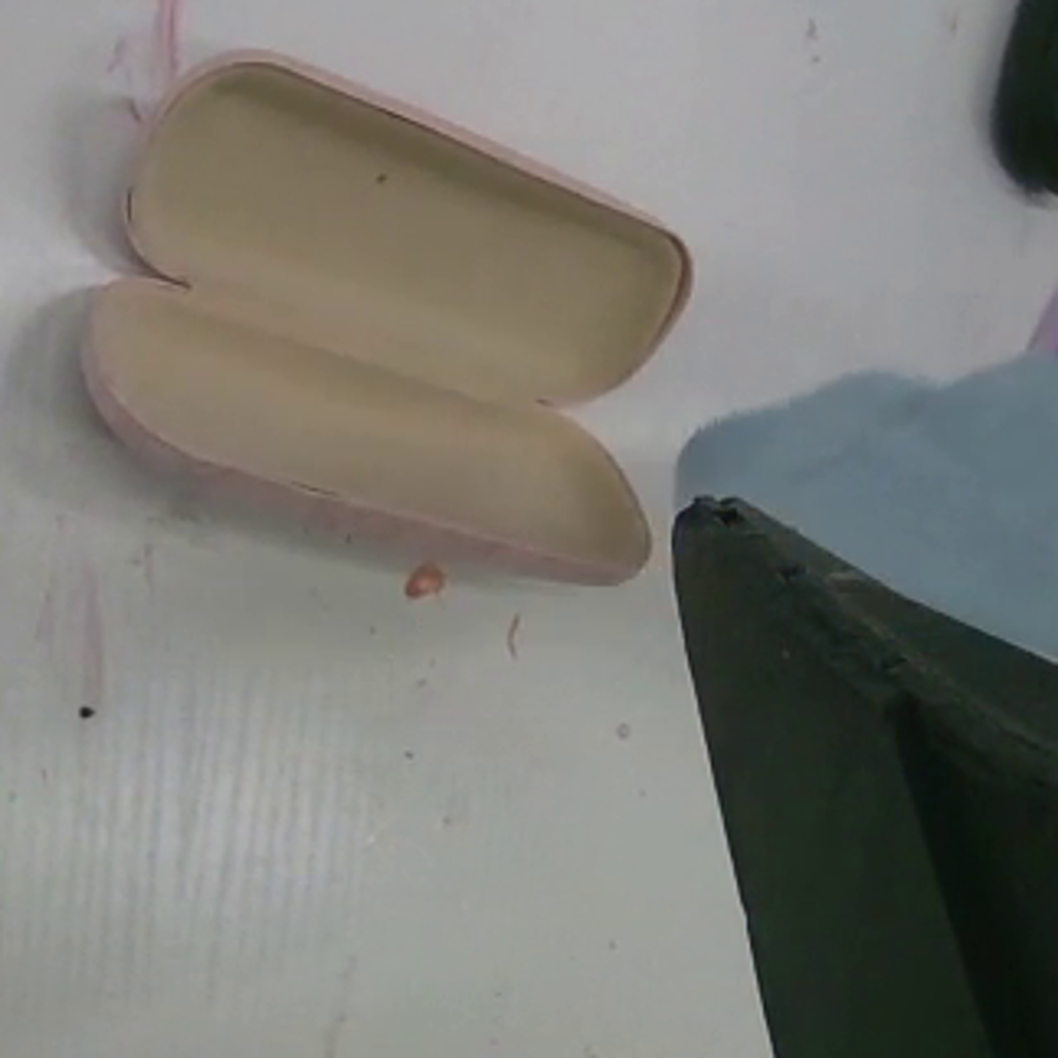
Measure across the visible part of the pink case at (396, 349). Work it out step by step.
Real size ≈ 10.1 cm
Edges: (331, 524), (476, 137)
Size in pixels = √((476 − 331)² + (524 − 137)²) = 413 px
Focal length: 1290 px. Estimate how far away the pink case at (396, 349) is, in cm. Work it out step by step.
Distance from the camera = focal length × real size ÷ size in pixels = 1290 × 10.1 ÷ 413 = 31.5 cm
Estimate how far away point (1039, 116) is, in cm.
48.3
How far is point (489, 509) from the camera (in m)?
0.344
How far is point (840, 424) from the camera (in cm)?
44.5
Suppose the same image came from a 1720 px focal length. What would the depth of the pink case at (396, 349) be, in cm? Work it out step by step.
Distance from the camera = focal length × real size ÷ size in pixels = 1720 × 10.1 ÷ 413 = 42.1 cm
